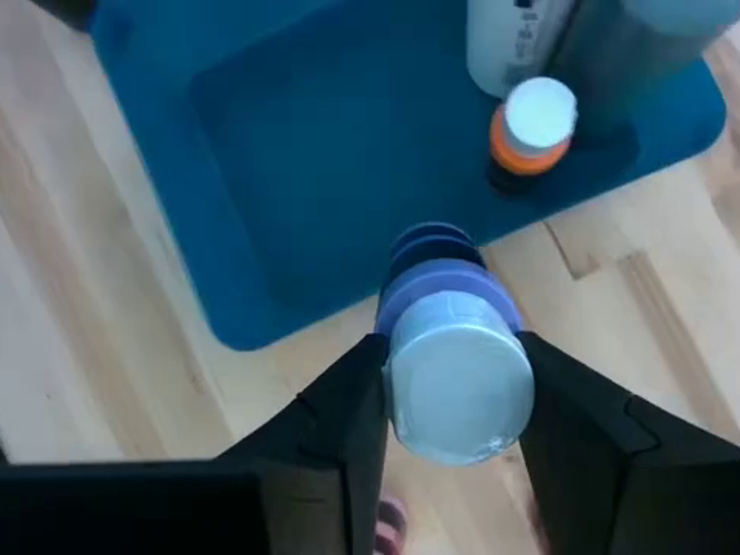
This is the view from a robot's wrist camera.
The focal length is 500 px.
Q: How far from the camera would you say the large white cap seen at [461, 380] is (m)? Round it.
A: Roughly 0.09 metres
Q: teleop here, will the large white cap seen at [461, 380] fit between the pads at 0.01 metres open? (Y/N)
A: N
